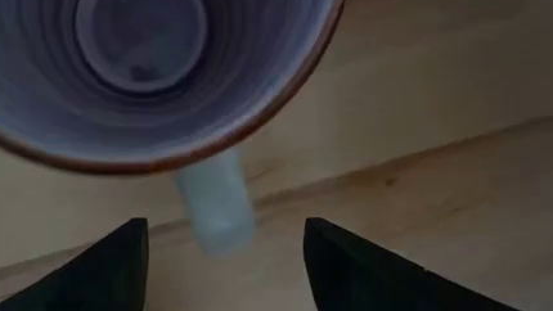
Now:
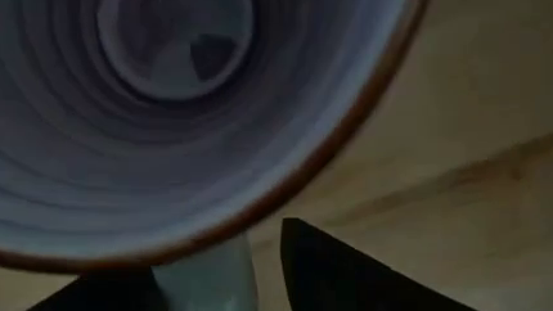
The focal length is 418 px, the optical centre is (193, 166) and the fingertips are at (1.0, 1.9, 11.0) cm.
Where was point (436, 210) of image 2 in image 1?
[328, 204]
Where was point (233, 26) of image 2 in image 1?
[189, 40]
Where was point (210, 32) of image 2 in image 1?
[168, 42]
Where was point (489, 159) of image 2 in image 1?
[371, 168]
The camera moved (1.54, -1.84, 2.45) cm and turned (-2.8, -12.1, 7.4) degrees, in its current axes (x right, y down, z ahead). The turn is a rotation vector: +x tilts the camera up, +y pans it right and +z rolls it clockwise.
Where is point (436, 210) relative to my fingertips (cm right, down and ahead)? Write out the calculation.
In image 1: (328, 204)
Lens distortion: small
With the camera's turn undone = (328, 204) rotated by (2.8, 12.1, -7.4) degrees = (437, 161)
Disparity in y = 161 - 210 = -49 px
Pixels from centre = 161 - 166 = -5 px
Depth = (focal length × move down - pixels from centre × move ahead) / disparity = (418 × (-1.84) - (-5) × 2.45) / (-49) = (-769.12 - (-12.25)) / (-49) = -756.87 / (-49) = 15.4 cm
Right of the camera = (x - centre x) × depth / focal length = (436 - 193) × 15.4 / 418 = 9.0 cm
Down from the camera = (y - centre y) × depth / focal length = (210 - 166) × 15.4 / 418 = 1.6 cm
Offset = (right, down, depth) - fingertips = (9.0, 1.6, 15.4) - (1.0, 1.9, 11.0) = (8.0, -0.3, 4.4) cm
Between the fingers? no
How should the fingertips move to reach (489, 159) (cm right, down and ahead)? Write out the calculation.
In image 1: (371, 168)
Lens distortion: small
With the camera's turn undone = (371, 168) rotated by (2.8, 12.1, -7.4) degrees = (485, 114)
Disparity in y = 114 - 159 = -45 px
Pixels from centre = 114 - 166 = -52 px
Depth = (focal length × move down - pixels from centre × move ahead) / disparity = (418 × (-1.84) - (-52) × 2.45) / (-45) = (-769.12 - (-127.4)) / (-45) = -641.72 / (-45) = 14.3 cm
Right of the camera = (x - centre x) × depth / focal length = (489 - 193) × 14.3 / 418 = 10.1 cm
Down from the camera = (y - centre y) × depth / focal length = (159 - 166) × 14.3 / 418 = -0.2 cm
Offset = (right, down, depth) - fingertips = (10.1, -0.2, 14.3) - (1.0, 1.9, 11.0) = (9.1, -2.1, 3.3) cm
Between the fingers? no
